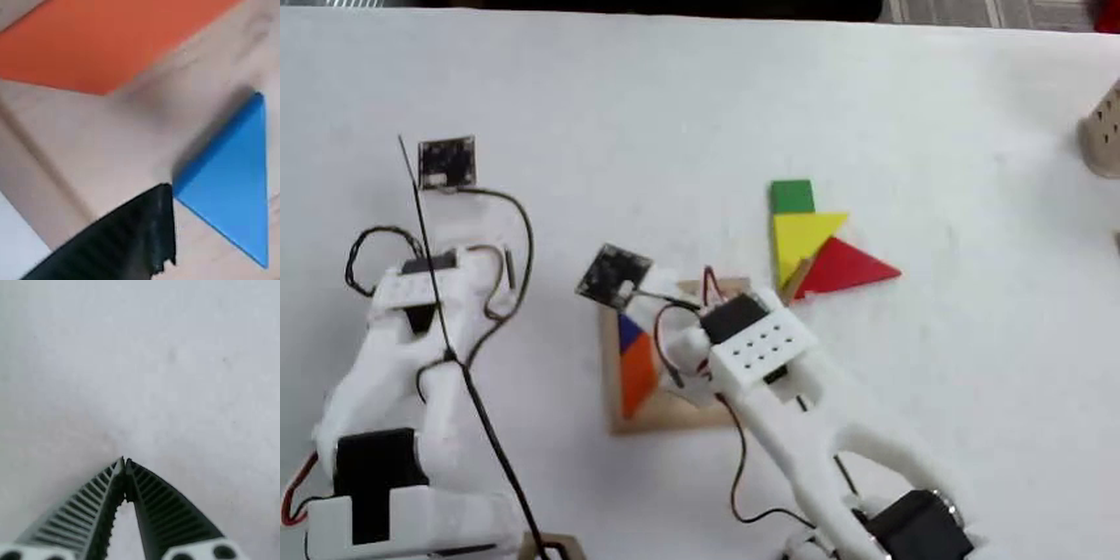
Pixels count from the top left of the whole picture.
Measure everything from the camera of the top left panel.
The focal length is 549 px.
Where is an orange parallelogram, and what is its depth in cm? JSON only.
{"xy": [113, 19], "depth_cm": 13.2}
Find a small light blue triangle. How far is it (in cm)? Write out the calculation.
Location: (234, 177)
Edge pixels: (173, 180), (267, 180)
Span in pixels = 267 - 173 = 94 px
Actual span ≈ 2.5 cm
Distance = focal length * actual span / span in pixels = 549 * 2.5 / 94 = 14.6 cm
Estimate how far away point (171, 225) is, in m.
0.125
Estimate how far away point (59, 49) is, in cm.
13.3
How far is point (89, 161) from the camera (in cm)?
14.9
